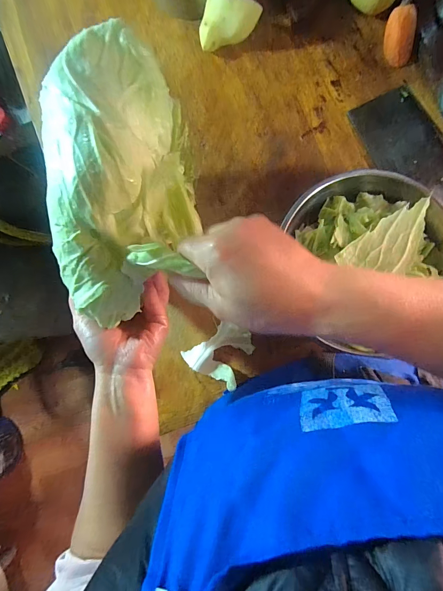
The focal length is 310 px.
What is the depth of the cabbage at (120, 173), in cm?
25.6
